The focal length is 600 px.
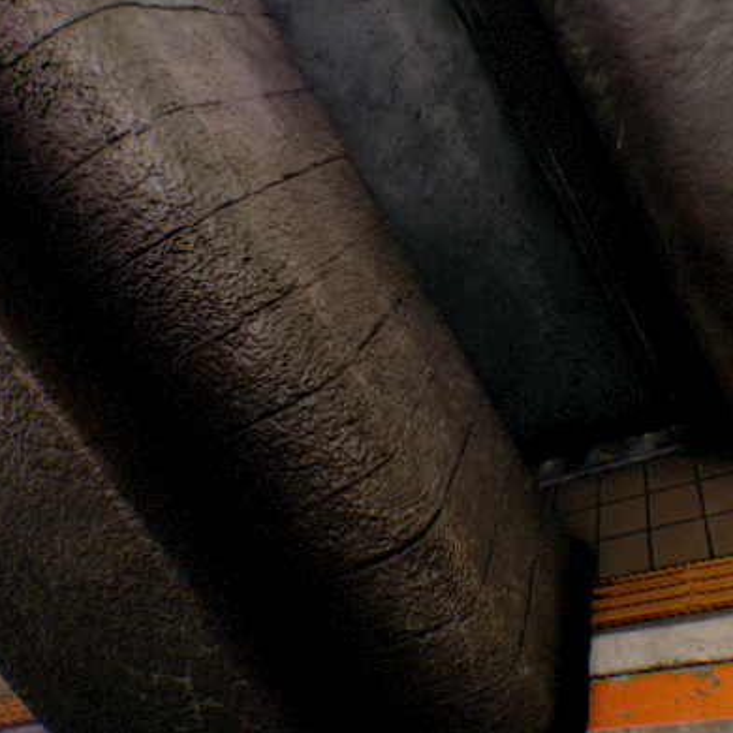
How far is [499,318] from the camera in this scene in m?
4.48

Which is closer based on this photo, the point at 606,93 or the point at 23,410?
the point at 23,410

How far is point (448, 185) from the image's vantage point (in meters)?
4.14

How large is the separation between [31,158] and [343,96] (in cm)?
236

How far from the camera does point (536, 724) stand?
9.80 ft

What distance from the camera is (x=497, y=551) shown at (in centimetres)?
308

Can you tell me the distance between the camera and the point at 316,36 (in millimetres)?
3978

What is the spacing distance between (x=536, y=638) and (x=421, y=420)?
1.25m

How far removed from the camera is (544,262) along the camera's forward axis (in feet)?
13.6

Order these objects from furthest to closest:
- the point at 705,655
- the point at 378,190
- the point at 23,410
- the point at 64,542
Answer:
the point at 378,190
the point at 705,655
the point at 64,542
the point at 23,410

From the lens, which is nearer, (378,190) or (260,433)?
(260,433)

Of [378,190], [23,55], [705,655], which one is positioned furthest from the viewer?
[378,190]

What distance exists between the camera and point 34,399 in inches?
93.8

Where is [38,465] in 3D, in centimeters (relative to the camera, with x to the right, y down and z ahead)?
(-125, 36, 256)

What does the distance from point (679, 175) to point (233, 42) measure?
2.26 meters

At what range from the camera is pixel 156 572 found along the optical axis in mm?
2606

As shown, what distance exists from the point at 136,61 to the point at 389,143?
7.51ft

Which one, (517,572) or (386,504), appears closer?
(386,504)

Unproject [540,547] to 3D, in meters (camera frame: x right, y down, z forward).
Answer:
(1.00, 1.01, 3.50)

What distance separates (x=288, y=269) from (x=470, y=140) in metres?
2.15

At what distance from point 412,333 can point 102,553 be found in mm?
1632

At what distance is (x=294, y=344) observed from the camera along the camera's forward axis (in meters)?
2.45

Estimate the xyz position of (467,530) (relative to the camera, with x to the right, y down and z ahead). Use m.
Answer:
(0.49, 0.75, 2.91)
